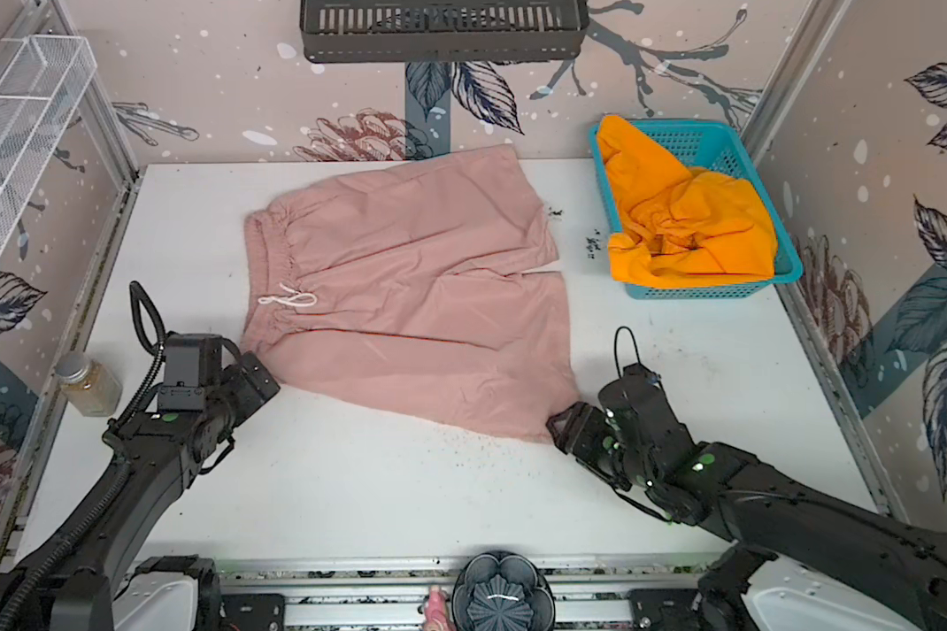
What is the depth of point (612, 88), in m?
1.145
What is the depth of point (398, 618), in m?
0.756
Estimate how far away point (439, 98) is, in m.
1.167
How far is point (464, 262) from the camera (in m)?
1.050
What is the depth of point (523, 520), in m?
0.826
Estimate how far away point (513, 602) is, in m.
0.751
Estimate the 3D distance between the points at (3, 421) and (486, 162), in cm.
87.8
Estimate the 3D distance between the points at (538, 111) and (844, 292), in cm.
56.4
